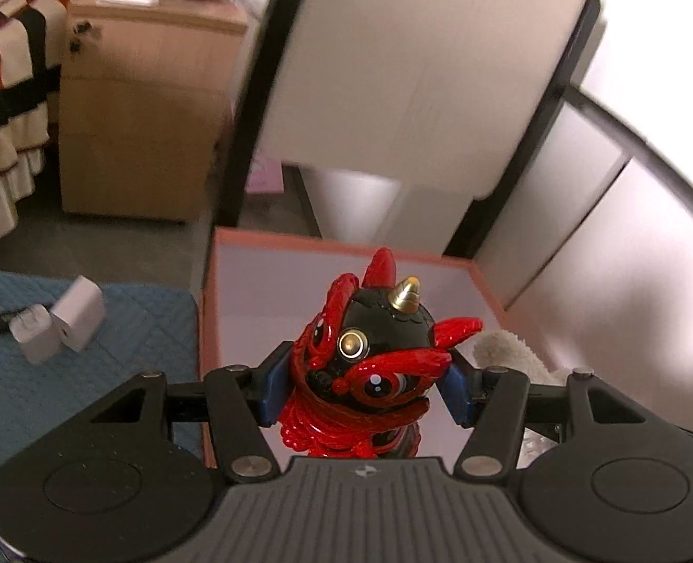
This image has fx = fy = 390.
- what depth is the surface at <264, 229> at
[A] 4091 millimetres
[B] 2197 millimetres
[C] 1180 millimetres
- C
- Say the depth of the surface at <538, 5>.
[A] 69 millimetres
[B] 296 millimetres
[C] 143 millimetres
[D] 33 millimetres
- B
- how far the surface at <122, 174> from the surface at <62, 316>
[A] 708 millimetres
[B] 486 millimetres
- A
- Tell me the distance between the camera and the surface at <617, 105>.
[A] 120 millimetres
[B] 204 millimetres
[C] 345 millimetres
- C
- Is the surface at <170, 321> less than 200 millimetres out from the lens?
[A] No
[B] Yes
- A
